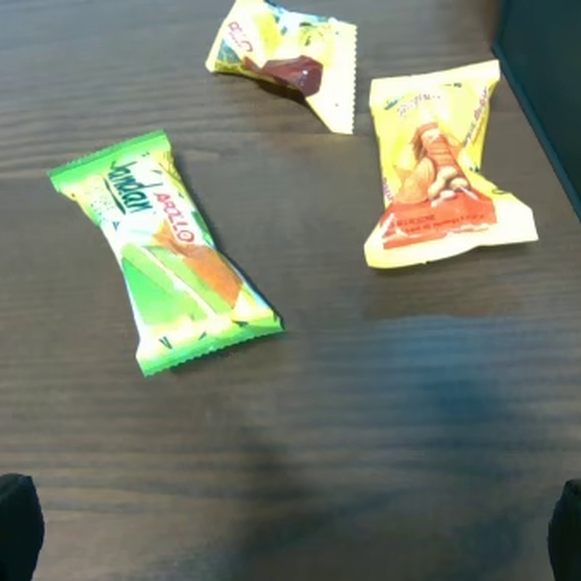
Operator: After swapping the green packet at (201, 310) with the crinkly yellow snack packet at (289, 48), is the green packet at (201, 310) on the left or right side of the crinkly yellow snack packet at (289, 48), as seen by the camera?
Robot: right
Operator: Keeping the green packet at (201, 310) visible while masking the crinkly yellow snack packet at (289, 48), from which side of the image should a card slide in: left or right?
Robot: right
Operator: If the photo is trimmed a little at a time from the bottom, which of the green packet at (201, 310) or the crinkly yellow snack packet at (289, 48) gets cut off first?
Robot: the green packet
